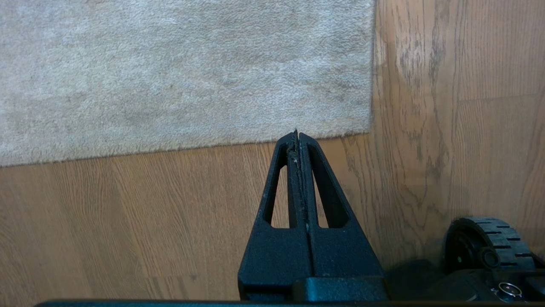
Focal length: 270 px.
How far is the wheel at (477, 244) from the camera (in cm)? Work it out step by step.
True span ≈ 13.3 cm
Opposite edges: (444, 245), (525, 243)
Span in the image = sqrt((525 - 444)^2 + (245 - 243)^2) = 81 px
Distance = focal length * true span / span in the image = 270 * 13.3 / 81 = 44.3 cm
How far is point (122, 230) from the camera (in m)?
0.58
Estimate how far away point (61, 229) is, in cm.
60.1
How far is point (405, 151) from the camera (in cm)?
50.3
